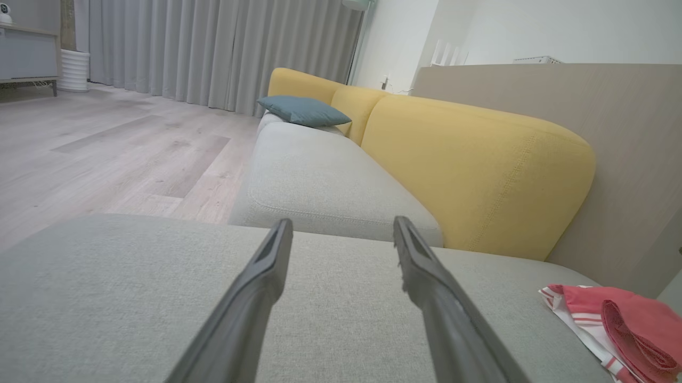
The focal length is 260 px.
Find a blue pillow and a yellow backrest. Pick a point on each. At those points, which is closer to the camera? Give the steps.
Blue pillow: at (301, 110), depth ≈ 160.0 cm
Yellow backrest: at (493, 166), depth ≈ 66.0 cm
Depths: 66.0 < 160.0
Answer: yellow backrest
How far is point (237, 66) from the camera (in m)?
3.193
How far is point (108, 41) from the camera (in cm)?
279.9
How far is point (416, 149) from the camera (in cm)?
101.3
